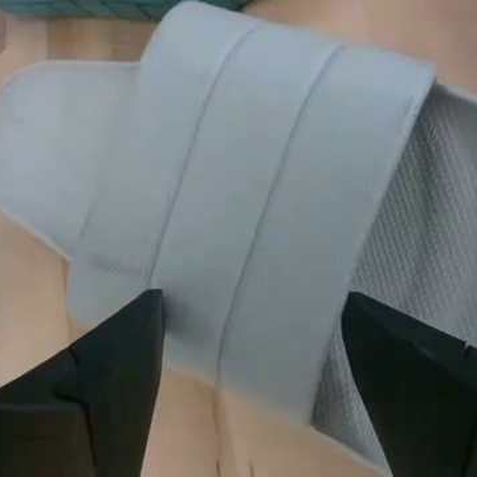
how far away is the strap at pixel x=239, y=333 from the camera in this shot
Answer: about 96 mm
